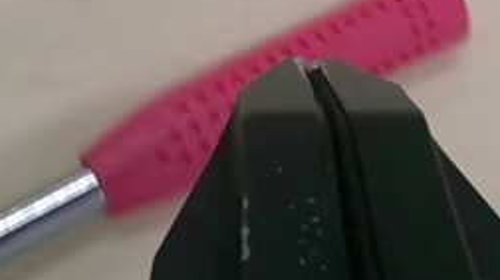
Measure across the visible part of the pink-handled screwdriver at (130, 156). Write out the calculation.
True size ≈ 1.7 cm
Opposite edges: (115, 128), (155, 201)
Size in pixels = √((155 - 115)² + (201 - 128)²) = 83 px
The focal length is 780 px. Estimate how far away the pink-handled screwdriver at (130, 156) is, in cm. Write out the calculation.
Distance = focal length · true size / size in pixels = 780 · 1.7 / 83 = 16.0 cm
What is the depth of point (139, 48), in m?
0.171
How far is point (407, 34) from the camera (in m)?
0.185
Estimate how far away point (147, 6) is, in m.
0.175
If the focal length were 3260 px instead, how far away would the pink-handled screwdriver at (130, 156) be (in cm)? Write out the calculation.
Distance = focal length · true size / size in pixels = 3260 · 1.7 / 83 = 66.8 cm
